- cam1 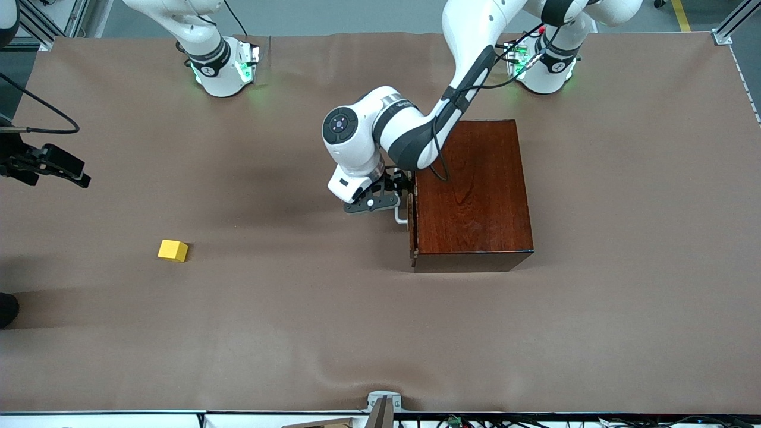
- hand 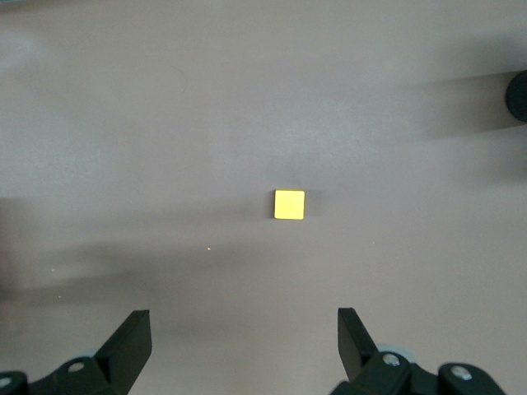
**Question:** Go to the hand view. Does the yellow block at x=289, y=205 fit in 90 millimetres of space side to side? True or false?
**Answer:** True.

